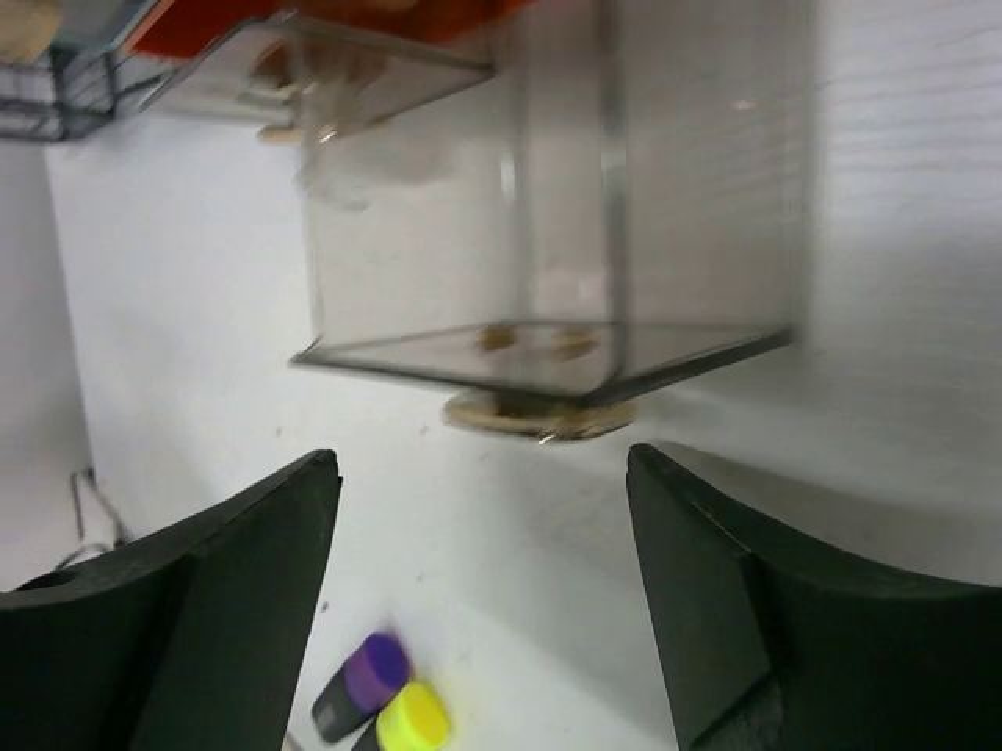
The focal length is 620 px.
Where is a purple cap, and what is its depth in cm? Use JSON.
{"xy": [378, 671], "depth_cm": 25.4}
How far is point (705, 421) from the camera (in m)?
0.14
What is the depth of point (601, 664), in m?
0.18
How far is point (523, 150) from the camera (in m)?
0.17
